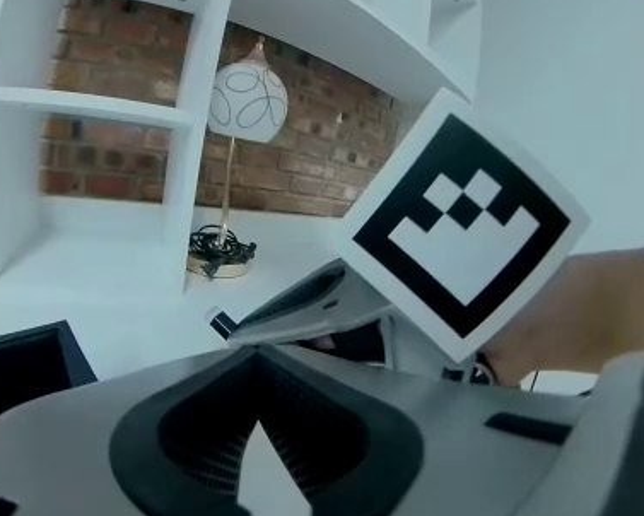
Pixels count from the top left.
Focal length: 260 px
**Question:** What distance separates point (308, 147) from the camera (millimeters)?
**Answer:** Around 709mm

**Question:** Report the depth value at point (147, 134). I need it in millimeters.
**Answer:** Around 428mm

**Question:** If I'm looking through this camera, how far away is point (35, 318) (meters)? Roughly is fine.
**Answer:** Around 0.18m

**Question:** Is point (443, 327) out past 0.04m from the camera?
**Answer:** Yes

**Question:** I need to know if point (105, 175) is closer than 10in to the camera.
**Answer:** No

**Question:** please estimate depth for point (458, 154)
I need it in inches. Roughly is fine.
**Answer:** Around 3in

